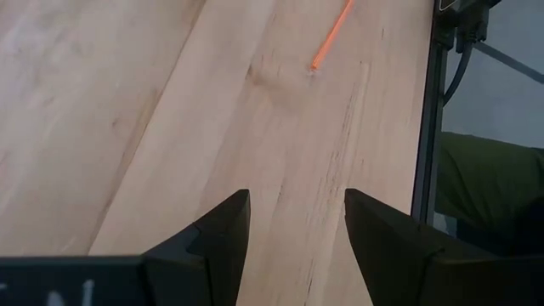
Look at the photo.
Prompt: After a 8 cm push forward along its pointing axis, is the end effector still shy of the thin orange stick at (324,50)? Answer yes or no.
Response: yes

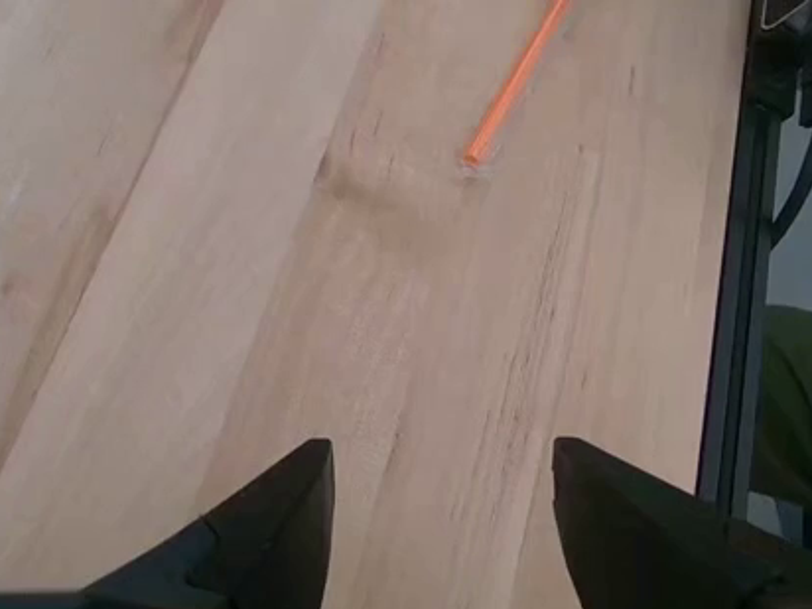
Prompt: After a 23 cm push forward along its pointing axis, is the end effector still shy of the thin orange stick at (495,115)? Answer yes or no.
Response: no

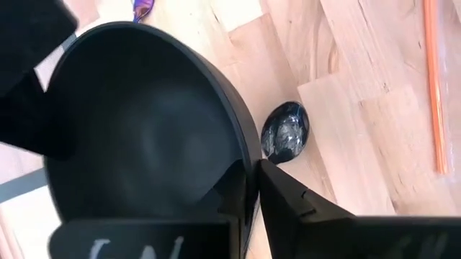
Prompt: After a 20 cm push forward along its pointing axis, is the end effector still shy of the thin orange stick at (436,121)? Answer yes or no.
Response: no

